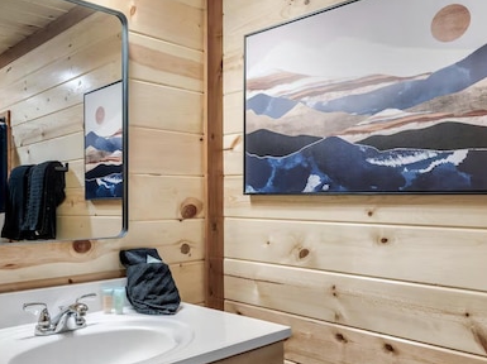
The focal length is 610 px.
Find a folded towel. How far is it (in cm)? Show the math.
Location: (149, 282)
Edge pixels: (132, 249), (167, 314)
Size in the image = √((167 − 132)² + (314 − 249)²) = 74 px
Actual size ≈ 19.3 cm
Depth = focal length × actual size / size in the image = 610 × 19.3 / 74 = 159.1 cm
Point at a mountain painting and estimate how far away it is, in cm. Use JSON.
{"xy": [399, 89], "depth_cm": 142.3}
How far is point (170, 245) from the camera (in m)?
1.809
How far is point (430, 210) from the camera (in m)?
1.392
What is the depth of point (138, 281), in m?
1.598
